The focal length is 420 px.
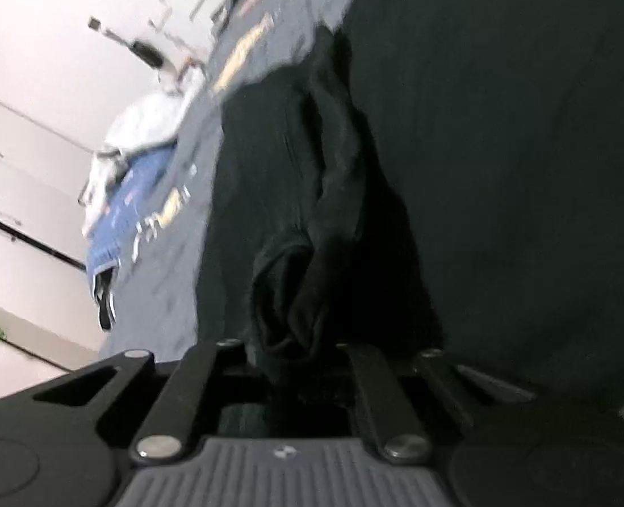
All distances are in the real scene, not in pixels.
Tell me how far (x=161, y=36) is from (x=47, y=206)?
104.4 cm

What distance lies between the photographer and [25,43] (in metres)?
1.633

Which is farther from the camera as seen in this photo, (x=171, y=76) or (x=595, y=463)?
(x=171, y=76)

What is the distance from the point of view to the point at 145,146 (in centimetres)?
105.1

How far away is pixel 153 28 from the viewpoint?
5.456ft

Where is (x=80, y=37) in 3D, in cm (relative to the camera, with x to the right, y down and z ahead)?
(-113.9, -105.9, 166.0)

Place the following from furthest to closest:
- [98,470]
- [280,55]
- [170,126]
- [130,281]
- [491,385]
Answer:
[170,126] → [130,281] → [280,55] → [491,385] → [98,470]

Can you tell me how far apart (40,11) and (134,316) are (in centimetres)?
193.3

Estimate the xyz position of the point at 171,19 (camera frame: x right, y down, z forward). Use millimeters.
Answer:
(-625, -1048, 1616)

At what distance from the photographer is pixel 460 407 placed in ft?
0.229

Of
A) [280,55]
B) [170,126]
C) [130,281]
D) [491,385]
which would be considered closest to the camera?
[491,385]

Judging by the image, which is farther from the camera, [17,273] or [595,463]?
[17,273]

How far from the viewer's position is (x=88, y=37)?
166.7 centimetres

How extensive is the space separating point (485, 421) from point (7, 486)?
76 millimetres

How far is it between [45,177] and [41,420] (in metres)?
2.374

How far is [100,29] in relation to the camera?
5.385ft

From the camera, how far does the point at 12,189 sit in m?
1.754

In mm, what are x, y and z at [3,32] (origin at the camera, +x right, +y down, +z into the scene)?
(-1620, -1146, 1552)

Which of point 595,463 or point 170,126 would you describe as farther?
point 170,126

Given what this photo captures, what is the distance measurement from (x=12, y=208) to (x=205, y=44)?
1.254m

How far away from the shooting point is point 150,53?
175.1 centimetres

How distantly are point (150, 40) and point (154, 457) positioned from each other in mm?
2091

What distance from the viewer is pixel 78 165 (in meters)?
2.123
